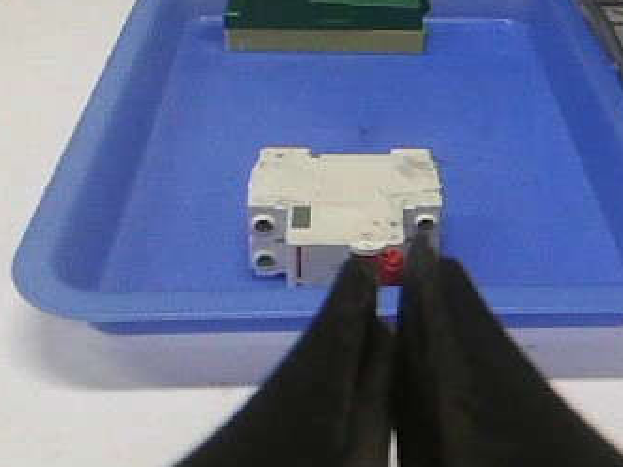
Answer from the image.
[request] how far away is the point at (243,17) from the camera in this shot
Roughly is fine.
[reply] 53 centimetres or so.
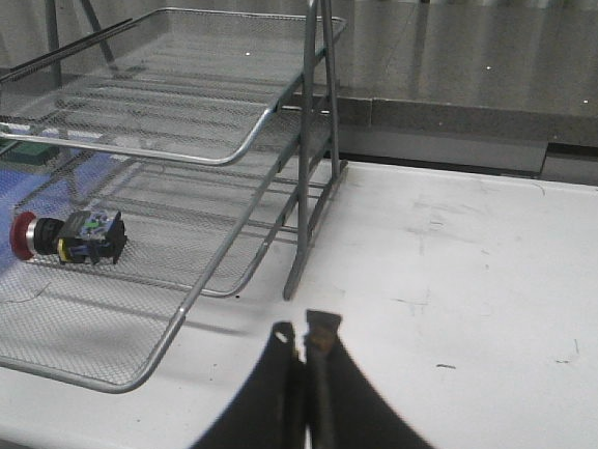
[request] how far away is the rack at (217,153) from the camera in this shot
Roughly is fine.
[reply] 40 centimetres or so.
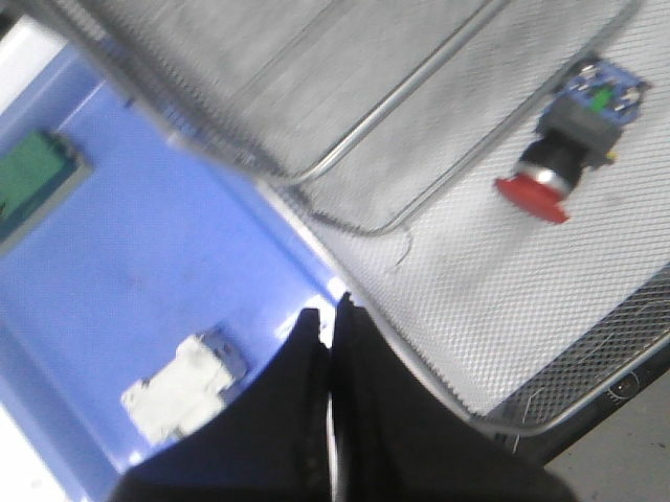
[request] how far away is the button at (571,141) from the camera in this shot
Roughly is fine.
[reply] 23 centimetres or so.
